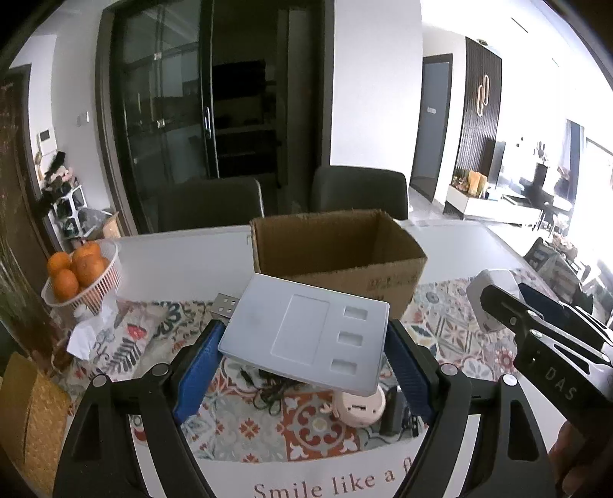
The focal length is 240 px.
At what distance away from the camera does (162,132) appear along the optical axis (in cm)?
119.5

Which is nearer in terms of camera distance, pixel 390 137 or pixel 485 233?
pixel 485 233

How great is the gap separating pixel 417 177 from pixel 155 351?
13.419ft

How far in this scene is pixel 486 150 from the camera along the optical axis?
204.9 cm

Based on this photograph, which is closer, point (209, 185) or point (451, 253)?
point (451, 253)

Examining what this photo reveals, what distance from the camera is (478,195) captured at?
2067 millimetres

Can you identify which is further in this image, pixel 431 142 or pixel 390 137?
pixel 431 142

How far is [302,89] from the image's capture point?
124.7 centimetres

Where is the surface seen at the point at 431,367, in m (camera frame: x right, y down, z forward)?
(0.047, 0.039, 0.070)

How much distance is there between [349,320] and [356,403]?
208 mm

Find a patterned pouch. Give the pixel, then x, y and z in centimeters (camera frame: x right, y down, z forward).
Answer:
[123,341], at (-28.6, 12.8, 27.5)

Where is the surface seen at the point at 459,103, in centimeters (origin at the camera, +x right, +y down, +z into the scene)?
(178.1, -180.0, 179.4)

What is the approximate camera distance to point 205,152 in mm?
1325

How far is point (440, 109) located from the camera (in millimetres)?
2591

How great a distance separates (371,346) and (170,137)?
1687 mm

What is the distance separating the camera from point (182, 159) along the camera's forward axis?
4.407 feet

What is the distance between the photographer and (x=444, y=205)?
253.3 cm

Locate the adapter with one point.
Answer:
(476,295)

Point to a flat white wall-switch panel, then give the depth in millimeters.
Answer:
[303, 333], 104 millimeters

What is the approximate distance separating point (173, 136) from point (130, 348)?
1.472 m
